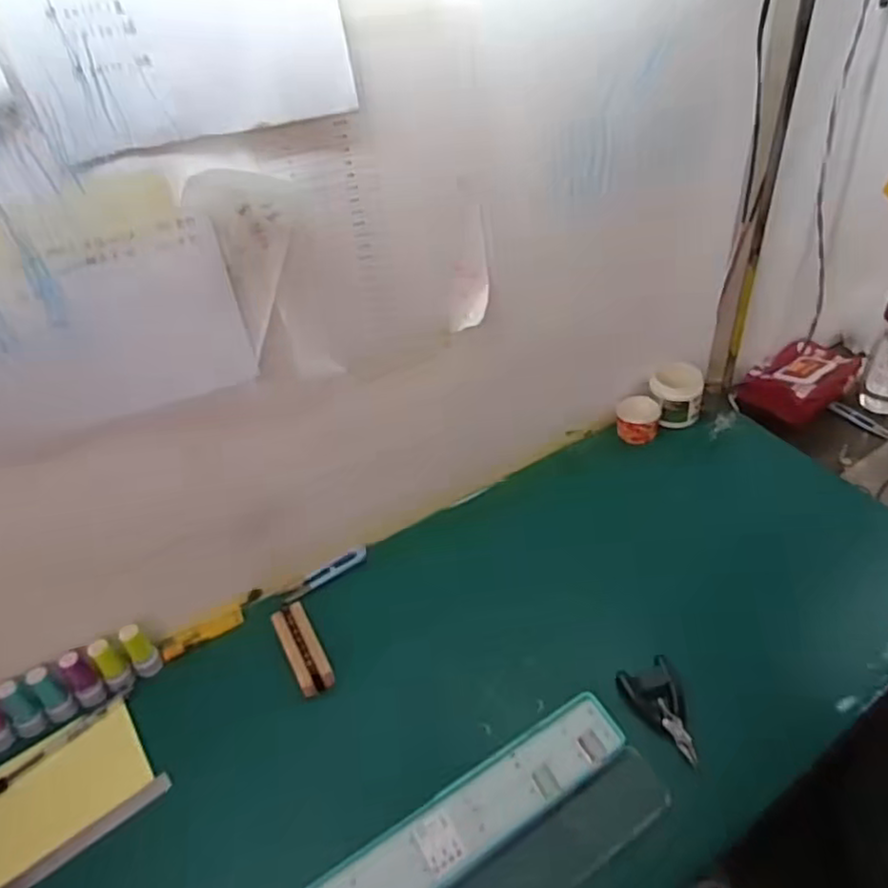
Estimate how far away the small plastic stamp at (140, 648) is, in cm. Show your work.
Endpoints: (127, 625), (154, 675)
Real size ≈ 5.5 cm
Apparent size = √((154 − 127)² + (675 − 625)²) = 57 px
Focal length ≈ 660 px
Distance = focal length × real size / apparent size = 660 × 5.5 / 57 = 63.7 cm
